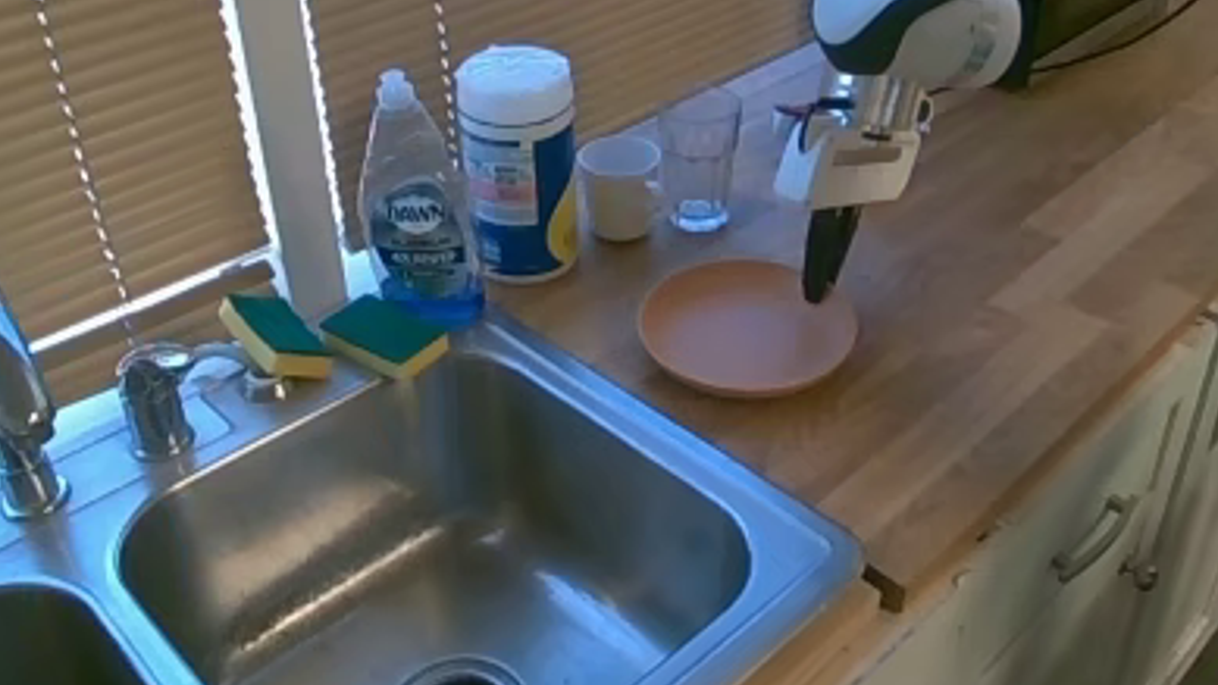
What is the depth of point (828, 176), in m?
1.082
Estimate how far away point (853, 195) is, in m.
1.130
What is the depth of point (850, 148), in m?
1.104
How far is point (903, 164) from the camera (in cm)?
119.5
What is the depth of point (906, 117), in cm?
110.7
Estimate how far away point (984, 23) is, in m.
0.991
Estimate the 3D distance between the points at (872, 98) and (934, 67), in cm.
10.1
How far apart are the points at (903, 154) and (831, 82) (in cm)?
13.2
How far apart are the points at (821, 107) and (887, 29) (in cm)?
13.2
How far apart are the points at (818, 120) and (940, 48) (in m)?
0.130
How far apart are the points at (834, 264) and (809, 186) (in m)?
0.133
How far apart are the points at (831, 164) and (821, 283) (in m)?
0.130
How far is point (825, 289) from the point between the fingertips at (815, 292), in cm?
1.5
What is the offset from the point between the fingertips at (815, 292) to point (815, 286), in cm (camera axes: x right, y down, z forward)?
-0.2, -0.7, -1.6
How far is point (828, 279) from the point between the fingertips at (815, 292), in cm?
2.1
